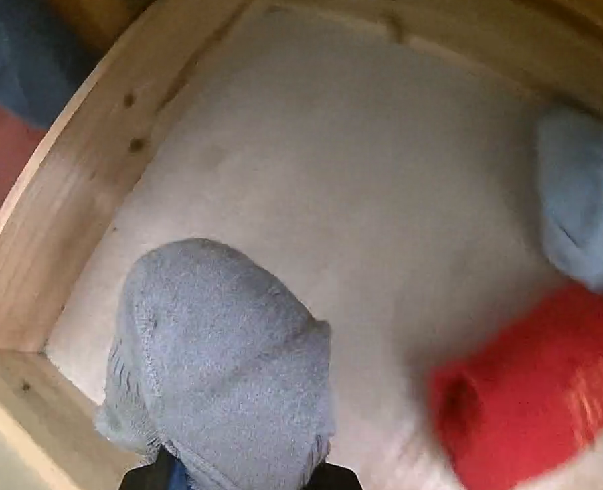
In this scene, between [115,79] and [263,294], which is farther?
[115,79]

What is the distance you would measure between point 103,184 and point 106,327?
2.82 inches

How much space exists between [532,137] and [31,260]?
0.825 ft

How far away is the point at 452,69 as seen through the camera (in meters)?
0.205

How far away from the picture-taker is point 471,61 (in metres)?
0.205

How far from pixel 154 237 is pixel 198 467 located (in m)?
0.132

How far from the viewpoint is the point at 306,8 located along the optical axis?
229mm

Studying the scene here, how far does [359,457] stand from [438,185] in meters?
0.124

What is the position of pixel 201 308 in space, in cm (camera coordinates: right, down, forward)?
(-2.4, 1.5, 9.8)

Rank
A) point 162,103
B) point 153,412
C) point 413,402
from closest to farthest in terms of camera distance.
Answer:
point 153,412 → point 413,402 → point 162,103

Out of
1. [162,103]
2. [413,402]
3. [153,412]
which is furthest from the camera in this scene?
[162,103]

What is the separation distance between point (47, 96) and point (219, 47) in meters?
0.101

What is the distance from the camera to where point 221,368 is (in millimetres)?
92

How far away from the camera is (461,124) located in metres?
0.193

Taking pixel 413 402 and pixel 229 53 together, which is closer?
pixel 413 402

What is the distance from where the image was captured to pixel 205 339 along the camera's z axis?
0.094m

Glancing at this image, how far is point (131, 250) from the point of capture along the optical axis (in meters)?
0.195

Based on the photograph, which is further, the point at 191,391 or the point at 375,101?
the point at 375,101

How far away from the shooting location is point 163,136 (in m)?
0.211

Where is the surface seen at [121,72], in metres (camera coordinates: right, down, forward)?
(-0.077, -0.083, 0.167)

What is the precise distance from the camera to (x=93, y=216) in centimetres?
18.9

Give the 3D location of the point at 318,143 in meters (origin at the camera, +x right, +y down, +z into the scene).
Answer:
(0.009, -0.050, 0.198)

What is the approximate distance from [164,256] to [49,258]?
0.347ft
